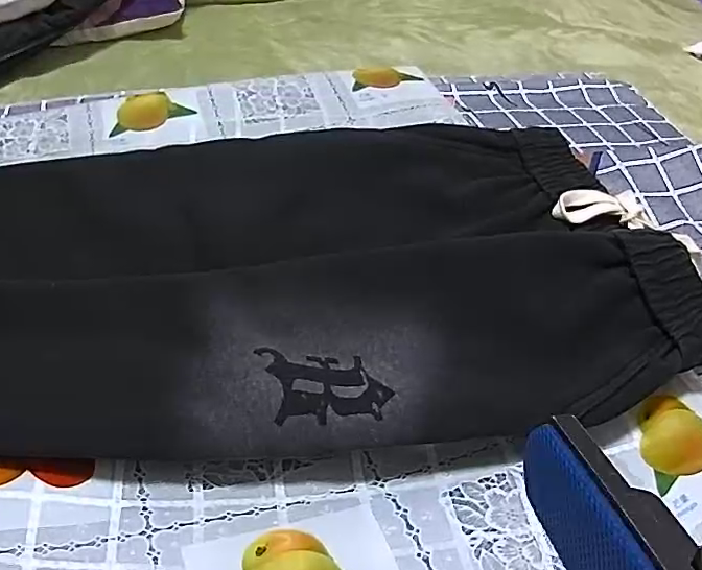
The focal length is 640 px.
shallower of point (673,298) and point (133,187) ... point (673,298)
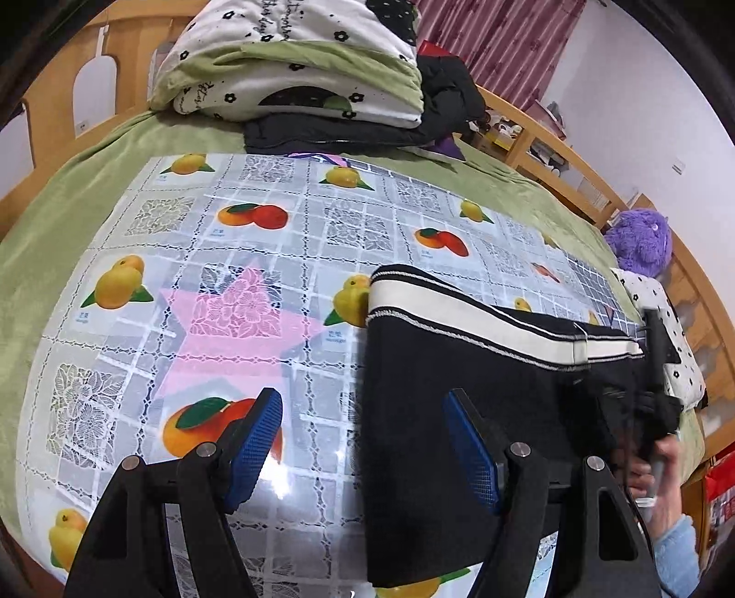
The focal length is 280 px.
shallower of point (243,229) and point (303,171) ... point (243,229)
